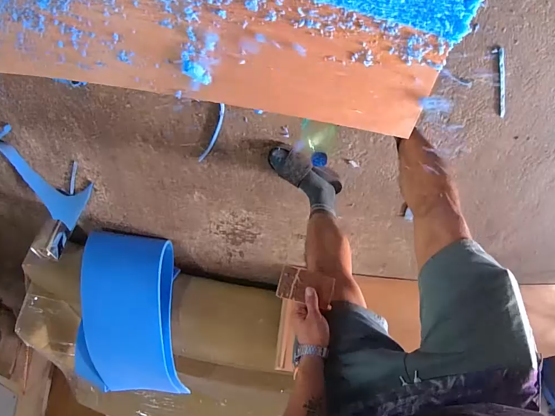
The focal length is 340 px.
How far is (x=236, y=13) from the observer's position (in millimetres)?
361

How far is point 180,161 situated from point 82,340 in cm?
98.9

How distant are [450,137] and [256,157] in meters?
0.582

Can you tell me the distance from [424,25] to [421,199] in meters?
0.331

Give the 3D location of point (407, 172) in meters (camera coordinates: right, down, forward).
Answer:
(0.255, -0.066, 0.636)

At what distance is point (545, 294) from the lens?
159.6cm

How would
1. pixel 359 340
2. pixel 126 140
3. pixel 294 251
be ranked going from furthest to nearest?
1. pixel 294 251
2. pixel 126 140
3. pixel 359 340

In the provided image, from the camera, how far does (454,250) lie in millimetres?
461

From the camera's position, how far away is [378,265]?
56.08 inches

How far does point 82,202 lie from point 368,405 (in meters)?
1.333

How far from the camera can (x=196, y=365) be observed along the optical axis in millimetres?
1998

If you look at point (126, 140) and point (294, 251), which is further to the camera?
point (294, 251)

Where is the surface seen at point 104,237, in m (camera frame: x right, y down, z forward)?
(-0.775, 0.154, 1.387)

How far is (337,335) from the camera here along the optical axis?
1.857ft

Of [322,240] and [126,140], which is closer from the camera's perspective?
[322,240]

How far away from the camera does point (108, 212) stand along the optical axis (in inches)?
54.11

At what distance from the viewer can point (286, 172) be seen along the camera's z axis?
0.986 meters

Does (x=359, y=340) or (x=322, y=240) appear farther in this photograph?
(x=322, y=240)

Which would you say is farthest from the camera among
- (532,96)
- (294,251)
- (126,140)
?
(294,251)

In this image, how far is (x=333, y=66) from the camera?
399mm

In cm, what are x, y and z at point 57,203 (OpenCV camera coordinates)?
(-101.8, 1.7, 133.6)

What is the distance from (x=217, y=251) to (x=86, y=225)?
69.1cm

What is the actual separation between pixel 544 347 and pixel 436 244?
2030 mm
